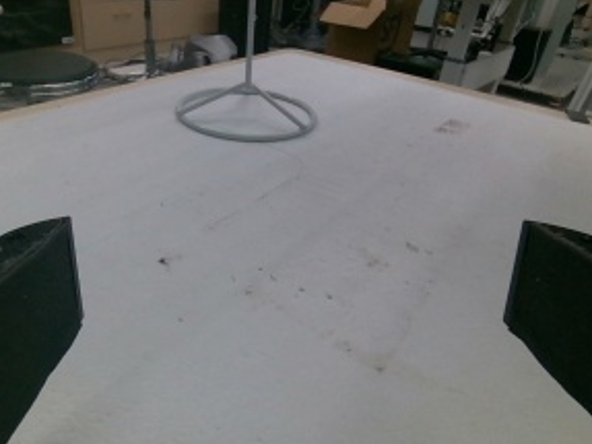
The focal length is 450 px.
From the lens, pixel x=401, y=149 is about 16.1 in away.
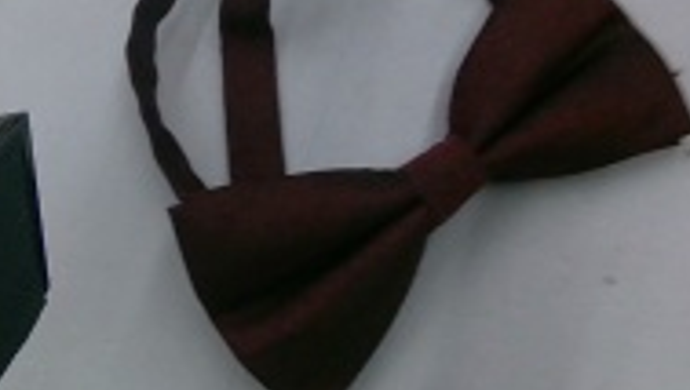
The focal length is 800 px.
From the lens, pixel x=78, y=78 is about 8.4 in away.
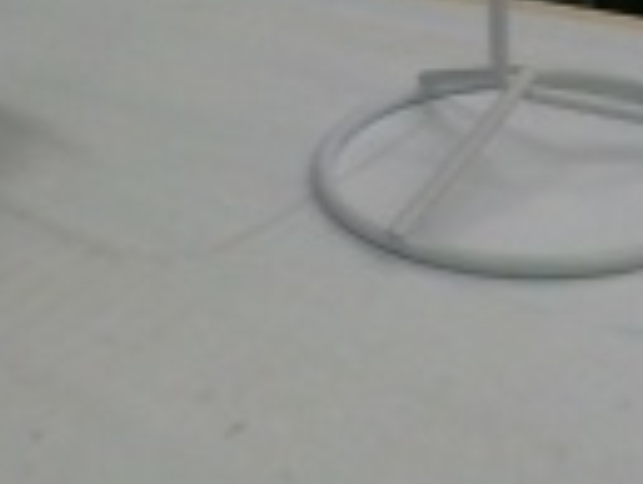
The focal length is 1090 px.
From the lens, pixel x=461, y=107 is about 15.3 in away.
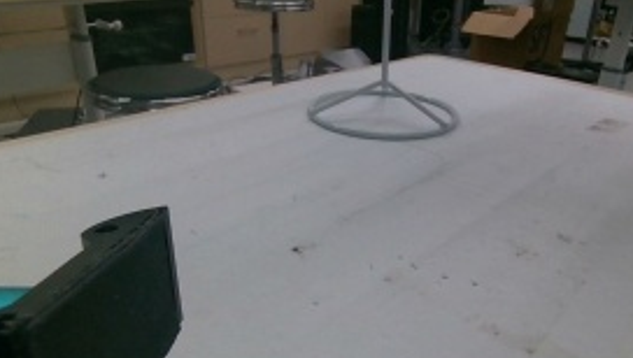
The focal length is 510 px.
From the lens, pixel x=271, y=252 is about 10.1 in away.
